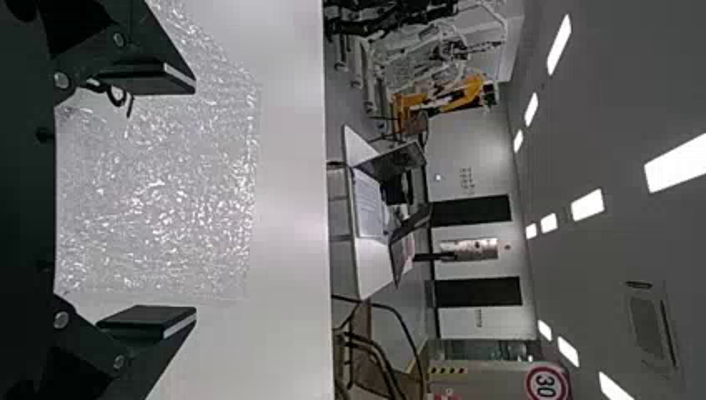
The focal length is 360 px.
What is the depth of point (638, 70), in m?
3.19
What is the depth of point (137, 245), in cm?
26.2
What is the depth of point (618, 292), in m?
3.75
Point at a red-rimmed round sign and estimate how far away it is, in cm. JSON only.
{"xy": [545, 380], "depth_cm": 407.5}
